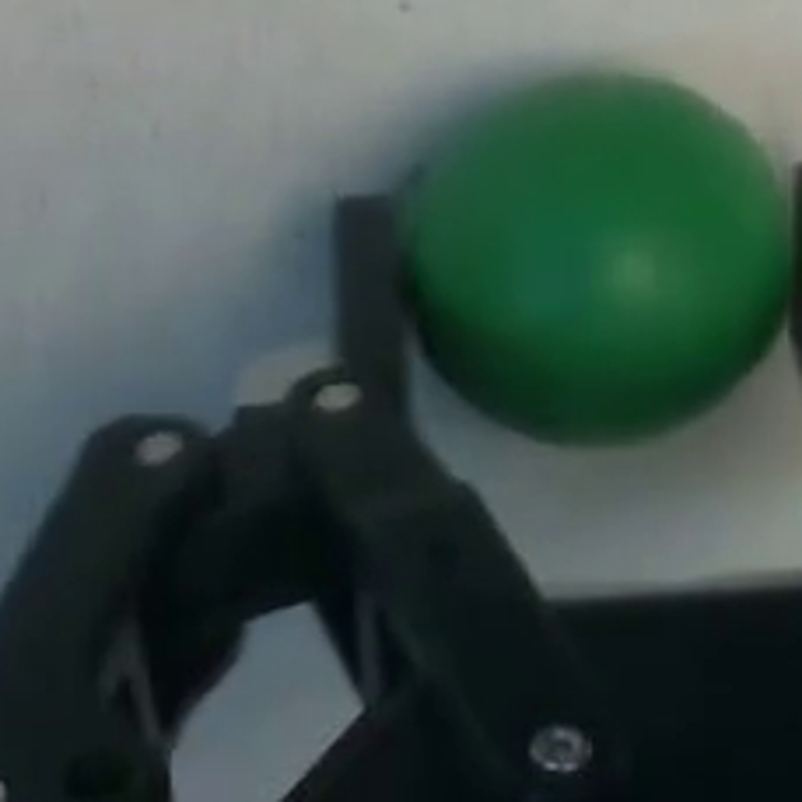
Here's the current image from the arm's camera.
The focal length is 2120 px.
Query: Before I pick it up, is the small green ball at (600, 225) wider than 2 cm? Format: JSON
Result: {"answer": true}
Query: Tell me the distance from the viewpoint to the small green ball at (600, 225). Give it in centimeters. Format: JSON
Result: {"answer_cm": 22.6}
